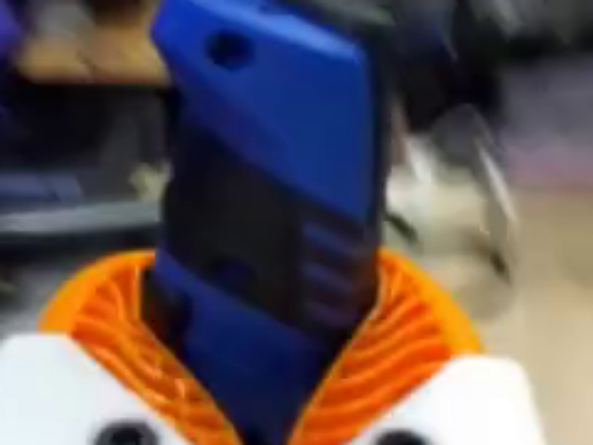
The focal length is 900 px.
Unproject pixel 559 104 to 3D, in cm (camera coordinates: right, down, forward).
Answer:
(22.3, -10.1, 77.8)

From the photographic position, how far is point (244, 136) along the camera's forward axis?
0.151 m

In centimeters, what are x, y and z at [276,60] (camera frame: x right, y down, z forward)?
(-0.3, -2.6, 14.6)

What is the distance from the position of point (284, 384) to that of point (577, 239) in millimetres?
676

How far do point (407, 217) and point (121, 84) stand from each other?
23.91 inches

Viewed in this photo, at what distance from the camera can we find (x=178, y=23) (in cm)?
15.0

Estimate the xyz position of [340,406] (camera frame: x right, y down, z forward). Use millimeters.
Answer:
(7, 28, 139)

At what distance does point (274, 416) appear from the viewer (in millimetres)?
166

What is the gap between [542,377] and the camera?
2.231 feet

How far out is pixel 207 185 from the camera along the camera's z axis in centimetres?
15.5

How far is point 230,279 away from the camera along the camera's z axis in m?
0.160

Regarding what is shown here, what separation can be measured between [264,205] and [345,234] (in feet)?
0.049

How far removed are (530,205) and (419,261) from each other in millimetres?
106

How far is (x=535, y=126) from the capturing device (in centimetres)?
78.8

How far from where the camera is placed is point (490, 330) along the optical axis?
0.724 meters

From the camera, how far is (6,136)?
0.922 metres
